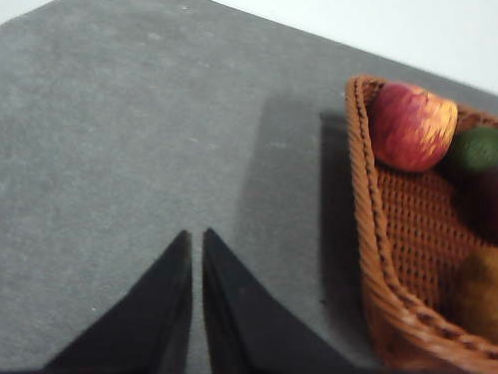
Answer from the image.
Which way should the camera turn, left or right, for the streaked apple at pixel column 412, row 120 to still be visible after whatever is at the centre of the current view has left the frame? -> right
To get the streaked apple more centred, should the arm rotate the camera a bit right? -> yes
